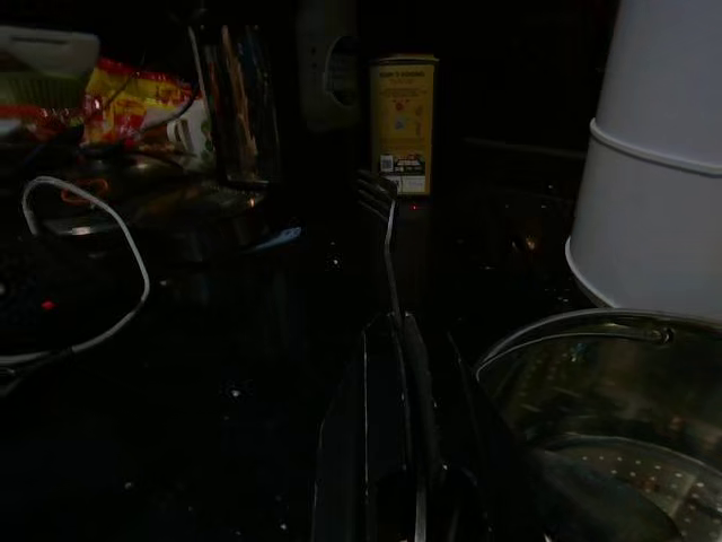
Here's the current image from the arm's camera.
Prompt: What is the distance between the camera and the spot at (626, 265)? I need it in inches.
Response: Approx. 10.7in

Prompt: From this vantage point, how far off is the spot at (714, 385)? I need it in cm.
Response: Approx. 19.5cm

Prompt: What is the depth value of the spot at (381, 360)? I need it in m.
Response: Approx. 0.084m

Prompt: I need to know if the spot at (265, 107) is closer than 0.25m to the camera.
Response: No

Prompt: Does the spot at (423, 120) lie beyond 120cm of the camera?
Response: No

